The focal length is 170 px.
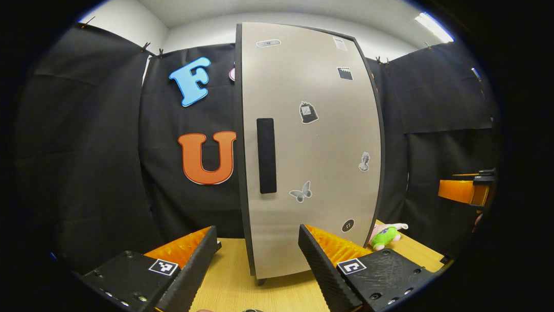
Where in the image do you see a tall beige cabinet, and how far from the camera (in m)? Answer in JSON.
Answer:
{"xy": [308, 150], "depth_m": 0.333}

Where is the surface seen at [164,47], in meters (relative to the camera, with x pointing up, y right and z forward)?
(0.868, -0.748, 0.683)

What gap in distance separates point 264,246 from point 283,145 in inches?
10.45

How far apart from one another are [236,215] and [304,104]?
694mm

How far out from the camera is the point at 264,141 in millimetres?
312

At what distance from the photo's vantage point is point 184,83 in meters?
0.733

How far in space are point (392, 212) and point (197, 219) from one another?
1.373m

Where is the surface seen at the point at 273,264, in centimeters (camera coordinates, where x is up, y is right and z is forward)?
(-31.7, 0.1, 33.7)

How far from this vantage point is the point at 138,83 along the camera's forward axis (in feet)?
1.932

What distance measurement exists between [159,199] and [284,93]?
34.47 inches

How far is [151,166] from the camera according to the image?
687 mm

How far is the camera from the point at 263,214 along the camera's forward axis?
1.054ft

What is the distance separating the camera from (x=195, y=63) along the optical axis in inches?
29.03

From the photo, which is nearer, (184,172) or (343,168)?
(343,168)

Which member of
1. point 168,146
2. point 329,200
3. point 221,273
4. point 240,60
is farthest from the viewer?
point 168,146

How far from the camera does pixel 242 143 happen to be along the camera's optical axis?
30.6 cm

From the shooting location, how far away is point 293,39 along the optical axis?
316mm

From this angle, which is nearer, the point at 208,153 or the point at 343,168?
the point at 343,168
